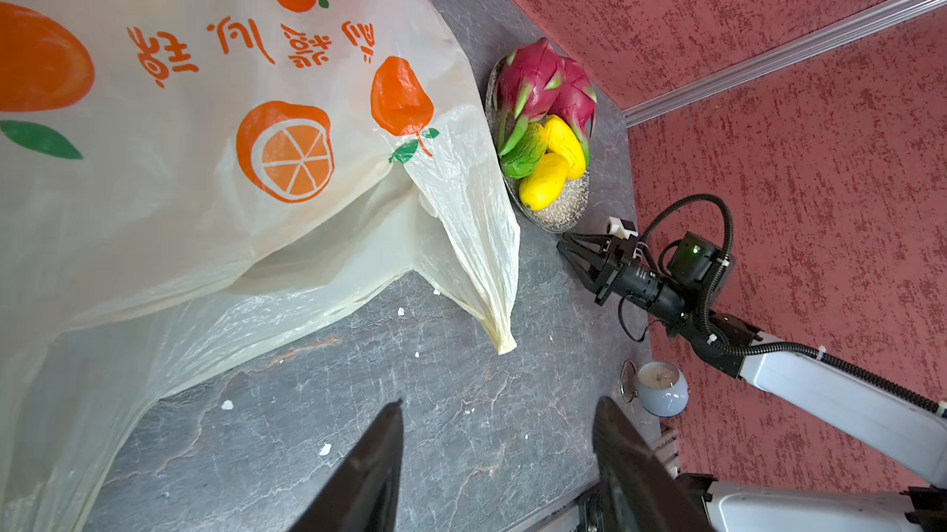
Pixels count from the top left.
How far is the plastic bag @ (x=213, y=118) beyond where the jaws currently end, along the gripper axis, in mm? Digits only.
110
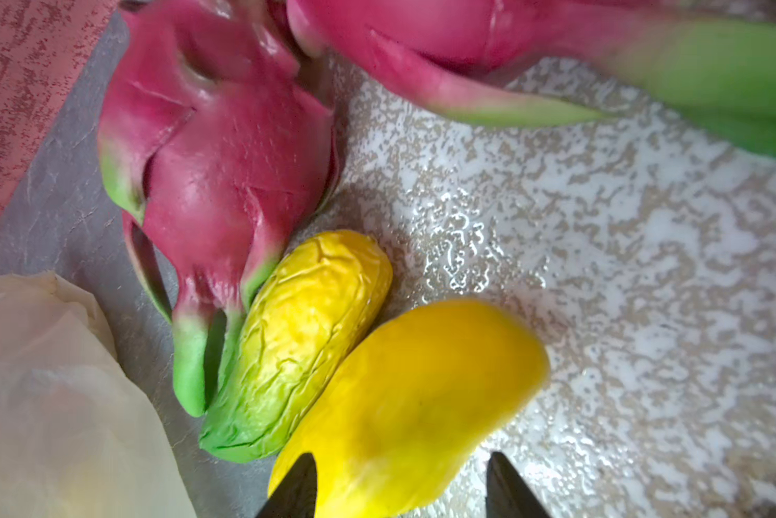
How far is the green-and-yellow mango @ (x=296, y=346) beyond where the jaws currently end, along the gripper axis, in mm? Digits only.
49
